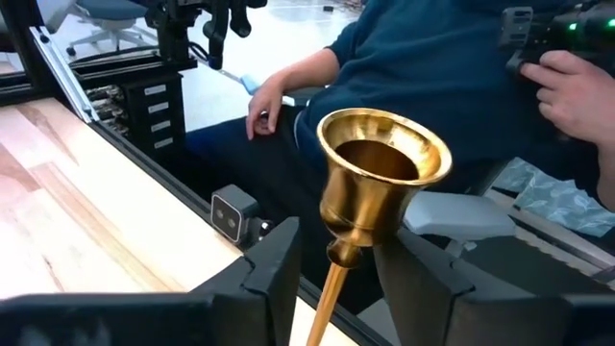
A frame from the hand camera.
Estimate depth: the spot at pixel (388, 246). A rough figure will do. Reply in plain English.
=> The camera is separated from the spot at pixel (388, 246) by 9 cm.
Of the two, the spot at pixel (498, 219) and the spot at pixel (533, 223), which is closest to the camera? Reply in plain English.
=> Of the spot at pixel (498, 219) and the spot at pixel (533, 223), nearest the camera position is the spot at pixel (498, 219).
depth check: the spot at pixel (507, 91) beyond the shiny gold candle stick holder?
=> yes
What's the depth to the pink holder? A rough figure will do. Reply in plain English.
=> This image doesn't seem to have a pink holder in it.
